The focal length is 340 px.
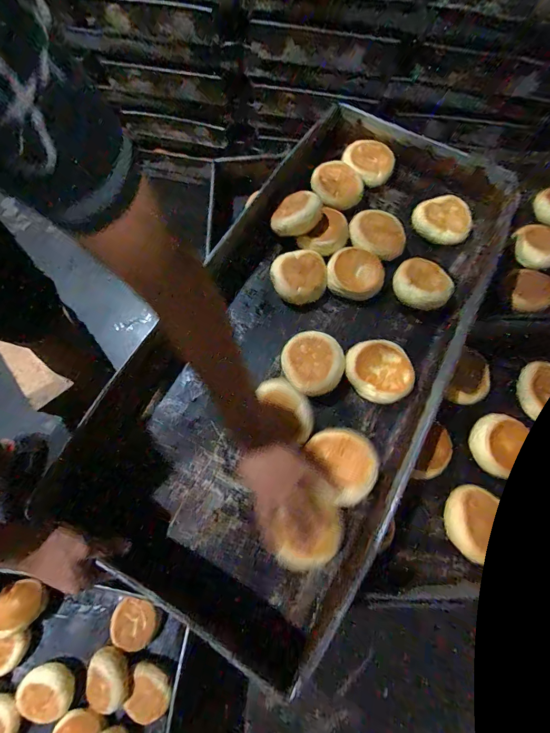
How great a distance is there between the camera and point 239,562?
0.42 m

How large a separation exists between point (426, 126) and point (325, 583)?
2.388ft

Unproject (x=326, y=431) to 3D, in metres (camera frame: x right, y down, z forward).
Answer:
(0.070, 0.088, 0.453)

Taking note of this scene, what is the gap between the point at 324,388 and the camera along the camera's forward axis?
0.47m

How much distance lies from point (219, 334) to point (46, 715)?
0.76 meters

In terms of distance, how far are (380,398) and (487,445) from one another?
19.6cm

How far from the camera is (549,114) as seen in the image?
0.47 meters

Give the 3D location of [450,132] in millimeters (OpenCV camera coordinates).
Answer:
(290, -385, 553)

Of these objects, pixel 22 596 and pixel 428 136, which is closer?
pixel 428 136

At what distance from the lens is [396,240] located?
0.55 m

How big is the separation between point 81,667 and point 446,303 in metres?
0.94

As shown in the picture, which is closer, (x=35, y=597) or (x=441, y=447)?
(x=441, y=447)

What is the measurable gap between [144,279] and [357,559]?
0.50 m

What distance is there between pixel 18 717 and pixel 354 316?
934 millimetres

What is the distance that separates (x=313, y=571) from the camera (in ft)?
1.35

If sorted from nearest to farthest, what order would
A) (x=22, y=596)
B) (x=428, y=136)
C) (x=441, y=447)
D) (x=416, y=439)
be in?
(x=416, y=439) → (x=441, y=447) → (x=428, y=136) → (x=22, y=596)

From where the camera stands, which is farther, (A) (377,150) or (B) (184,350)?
(A) (377,150)

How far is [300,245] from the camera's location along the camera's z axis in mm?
565

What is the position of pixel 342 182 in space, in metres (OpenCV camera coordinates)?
(0.120, -0.326, 0.594)

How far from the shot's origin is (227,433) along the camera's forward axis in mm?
476

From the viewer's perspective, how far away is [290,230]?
0.56m

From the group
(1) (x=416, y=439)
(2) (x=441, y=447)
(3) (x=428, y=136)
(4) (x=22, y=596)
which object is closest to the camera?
(1) (x=416, y=439)

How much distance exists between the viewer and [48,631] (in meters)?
0.66
